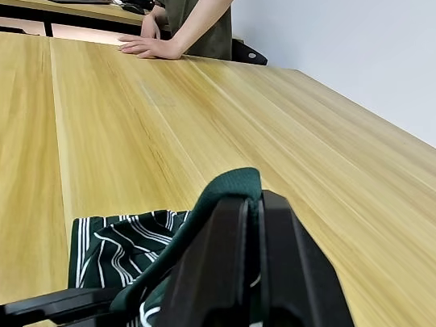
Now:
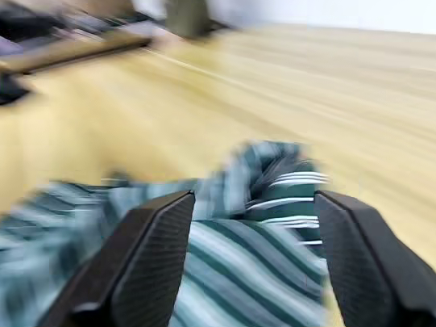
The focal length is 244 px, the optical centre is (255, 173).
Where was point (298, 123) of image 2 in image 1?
[328, 211]
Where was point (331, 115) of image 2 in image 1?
[357, 214]
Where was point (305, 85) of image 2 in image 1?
[335, 168]
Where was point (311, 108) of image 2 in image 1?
[339, 198]
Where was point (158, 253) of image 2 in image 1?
on the gripper
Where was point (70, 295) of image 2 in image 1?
on the gripper
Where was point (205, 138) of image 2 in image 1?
hidden
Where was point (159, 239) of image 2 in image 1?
on the gripper
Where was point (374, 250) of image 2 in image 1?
on the gripper
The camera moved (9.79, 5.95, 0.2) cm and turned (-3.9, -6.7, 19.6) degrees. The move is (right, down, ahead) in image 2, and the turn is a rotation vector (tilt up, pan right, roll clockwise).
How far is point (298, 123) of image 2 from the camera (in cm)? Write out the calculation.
In image 1: (328, 211)
Lens distortion: small
Corrected for the turn = (328, 211) rotated by (3.9, 6.7, -19.6) degrees = (366, 163)
Parallax in x = 366 - 298 = 68 px
Pixels from centre = 366 - 255 = 111 px
Depth = (focal length × move right - pixels from centre × move ahead) / parallax = (244 × 9.79 - 111 × 0.2) / 68 = (2388.76 - 22.2) / 68 = 2366.56 / 68 = 34.8 cm
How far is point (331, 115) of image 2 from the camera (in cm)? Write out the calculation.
In image 1: (357, 214)
Lens distortion: small
Corrected for the turn = (357, 214) rotated by (3.9, 6.7, -19.6) degrees = (397, 156)
Parallax in x = 397 - 331 = 66 px
Pixels from centre = 397 - 255 = 142 px
Depth = (focal length × move right - pixels from centre × move ahead) / parallax = (244 × 9.79 - 142 × 0.2) / 66 = (2388.76 - 28.4) / 66 = 2360.36 / 66 = 35.8 cm
